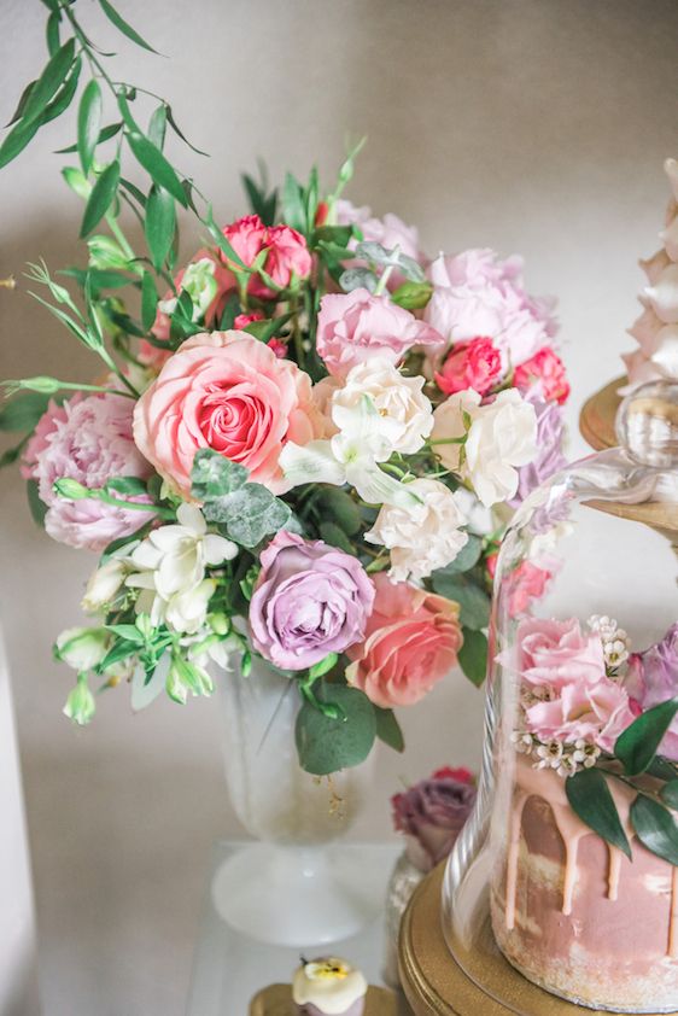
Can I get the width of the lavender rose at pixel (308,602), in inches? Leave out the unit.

3

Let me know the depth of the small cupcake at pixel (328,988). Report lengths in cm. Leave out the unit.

82

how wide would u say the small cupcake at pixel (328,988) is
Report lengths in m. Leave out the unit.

0.04

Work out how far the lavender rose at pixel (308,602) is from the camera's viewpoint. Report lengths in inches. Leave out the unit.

31

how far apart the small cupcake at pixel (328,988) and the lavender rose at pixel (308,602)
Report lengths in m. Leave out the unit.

0.21

